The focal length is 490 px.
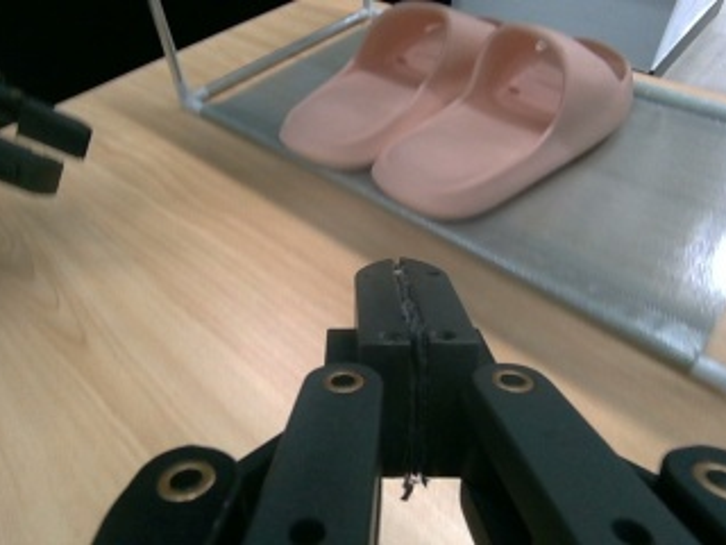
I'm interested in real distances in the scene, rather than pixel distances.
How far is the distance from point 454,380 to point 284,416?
0.190 m

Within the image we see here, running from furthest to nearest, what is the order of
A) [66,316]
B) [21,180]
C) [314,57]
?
1. [314,57]
2. [66,316]
3. [21,180]

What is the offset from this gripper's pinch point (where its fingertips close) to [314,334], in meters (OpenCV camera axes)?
(-0.035, 0.030, 0.171)

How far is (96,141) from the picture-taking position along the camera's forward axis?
0.436m

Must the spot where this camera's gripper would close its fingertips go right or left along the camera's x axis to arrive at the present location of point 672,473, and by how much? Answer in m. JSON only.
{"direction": "right", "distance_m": 0.028}

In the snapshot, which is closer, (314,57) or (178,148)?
(178,148)

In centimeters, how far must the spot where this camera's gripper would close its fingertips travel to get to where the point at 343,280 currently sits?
19.8

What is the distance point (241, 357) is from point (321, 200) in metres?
0.137

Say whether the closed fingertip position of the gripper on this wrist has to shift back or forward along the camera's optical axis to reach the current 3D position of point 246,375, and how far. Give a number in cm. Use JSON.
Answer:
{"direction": "forward", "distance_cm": 15.6}

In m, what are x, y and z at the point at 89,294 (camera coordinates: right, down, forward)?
(-0.177, 0.014, 0.315)

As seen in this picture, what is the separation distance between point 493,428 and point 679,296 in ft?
0.902

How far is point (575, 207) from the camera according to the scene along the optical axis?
0.339 metres

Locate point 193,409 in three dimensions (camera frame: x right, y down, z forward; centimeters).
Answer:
(-8.8, 7.2, 25.6)

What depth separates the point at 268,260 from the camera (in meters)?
0.326

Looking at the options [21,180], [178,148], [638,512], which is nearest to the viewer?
[638,512]

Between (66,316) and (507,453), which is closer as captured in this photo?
(507,453)

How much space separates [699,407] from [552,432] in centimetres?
23.4

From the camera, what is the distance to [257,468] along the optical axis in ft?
0.207

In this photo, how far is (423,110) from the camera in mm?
383

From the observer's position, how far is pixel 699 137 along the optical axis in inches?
15.06

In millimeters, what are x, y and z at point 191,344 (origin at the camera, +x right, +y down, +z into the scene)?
(-100, 42, 285)

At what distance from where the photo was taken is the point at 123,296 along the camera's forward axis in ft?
1.023

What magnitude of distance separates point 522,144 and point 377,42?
6.44 inches

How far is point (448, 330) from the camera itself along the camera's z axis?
82 mm

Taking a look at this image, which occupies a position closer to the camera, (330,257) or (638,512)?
(638,512)

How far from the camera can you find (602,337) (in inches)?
10.70
